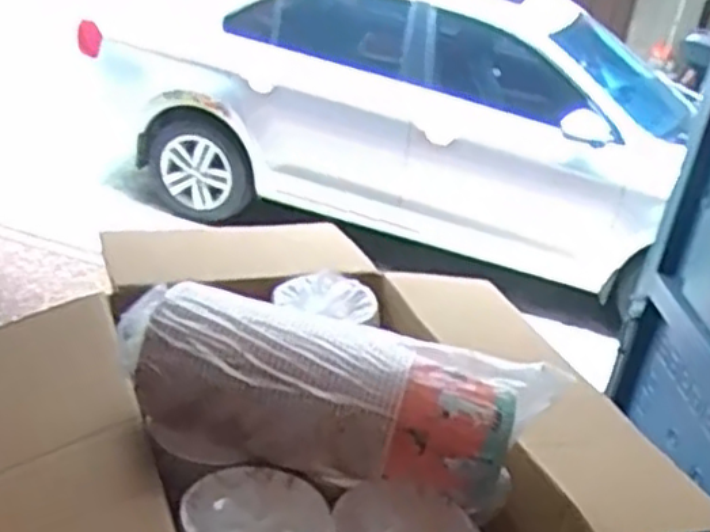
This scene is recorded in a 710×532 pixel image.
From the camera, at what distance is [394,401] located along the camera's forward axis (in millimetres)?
988

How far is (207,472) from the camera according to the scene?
101.9 cm

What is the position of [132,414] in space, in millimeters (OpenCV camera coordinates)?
(-272, 182, 1049)

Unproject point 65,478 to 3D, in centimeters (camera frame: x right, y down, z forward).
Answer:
(-34.7, 25.6, 103.2)

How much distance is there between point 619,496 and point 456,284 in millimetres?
649

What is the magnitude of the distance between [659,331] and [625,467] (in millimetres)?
736

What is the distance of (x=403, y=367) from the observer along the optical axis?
3.337ft

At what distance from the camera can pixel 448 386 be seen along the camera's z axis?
1.01 metres

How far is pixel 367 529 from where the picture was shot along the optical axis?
97.3cm

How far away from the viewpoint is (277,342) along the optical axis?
1015 millimetres

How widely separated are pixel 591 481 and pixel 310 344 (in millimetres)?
380

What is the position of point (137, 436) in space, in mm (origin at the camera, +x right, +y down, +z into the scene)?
(-265, 208, 1048)

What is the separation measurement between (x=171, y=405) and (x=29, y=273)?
1.23 meters

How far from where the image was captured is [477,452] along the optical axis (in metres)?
0.97

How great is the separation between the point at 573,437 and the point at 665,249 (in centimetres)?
83.3

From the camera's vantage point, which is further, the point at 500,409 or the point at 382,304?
the point at 382,304

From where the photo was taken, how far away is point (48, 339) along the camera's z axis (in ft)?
3.78

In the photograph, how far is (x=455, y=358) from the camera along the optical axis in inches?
41.63

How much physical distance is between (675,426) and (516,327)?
13.68 inches

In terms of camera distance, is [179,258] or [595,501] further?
[179,258]

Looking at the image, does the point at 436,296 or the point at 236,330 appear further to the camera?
the point at 436,296
